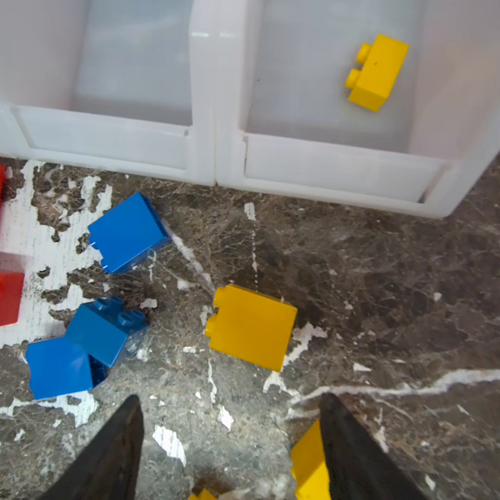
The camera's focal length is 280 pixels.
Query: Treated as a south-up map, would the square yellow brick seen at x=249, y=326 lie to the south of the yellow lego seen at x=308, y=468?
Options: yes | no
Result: yes
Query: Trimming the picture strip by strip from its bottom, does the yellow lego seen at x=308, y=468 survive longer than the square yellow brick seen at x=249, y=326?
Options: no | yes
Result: no
